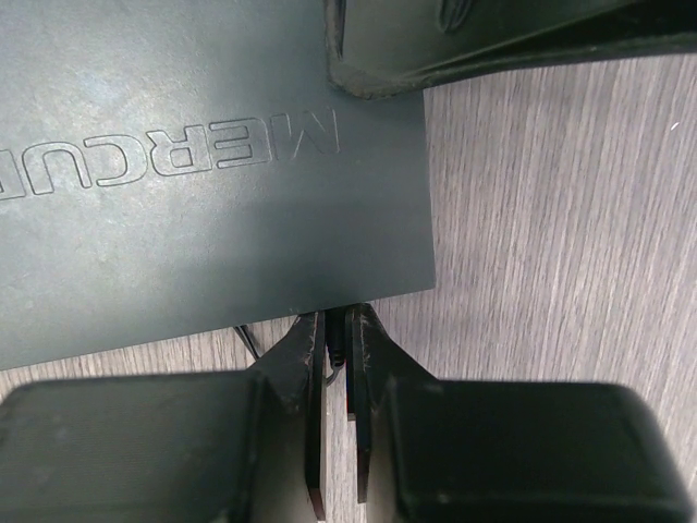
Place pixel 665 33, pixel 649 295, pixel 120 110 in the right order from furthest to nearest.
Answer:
1. pixel 649 295
2. pixel 120 110
3. pixel 665 33

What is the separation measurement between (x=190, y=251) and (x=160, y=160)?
0.024 metres

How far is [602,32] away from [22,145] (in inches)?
4.73

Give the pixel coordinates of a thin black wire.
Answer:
[245, 338]

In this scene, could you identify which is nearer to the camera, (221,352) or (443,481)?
(443,481)

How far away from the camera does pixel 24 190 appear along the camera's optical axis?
0.102 m

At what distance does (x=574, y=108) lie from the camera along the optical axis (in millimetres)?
145

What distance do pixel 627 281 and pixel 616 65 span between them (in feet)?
0.271

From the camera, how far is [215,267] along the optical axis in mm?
115

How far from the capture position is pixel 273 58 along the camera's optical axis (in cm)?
10.3

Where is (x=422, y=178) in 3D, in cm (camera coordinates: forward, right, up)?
(11.4, 1.9, 2.2)

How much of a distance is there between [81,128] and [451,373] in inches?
5.79

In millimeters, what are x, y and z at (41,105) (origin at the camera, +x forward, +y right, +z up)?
(99, -72, 36)

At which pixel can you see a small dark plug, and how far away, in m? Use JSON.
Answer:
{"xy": [338, 347], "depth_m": 0.125}

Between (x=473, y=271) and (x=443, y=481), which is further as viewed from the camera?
(x=473, y=271)

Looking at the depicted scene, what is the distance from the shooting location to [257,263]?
117 millimetres

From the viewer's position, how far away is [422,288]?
0.405ft

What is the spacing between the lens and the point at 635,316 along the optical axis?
0.177m

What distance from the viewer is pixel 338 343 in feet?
0.411
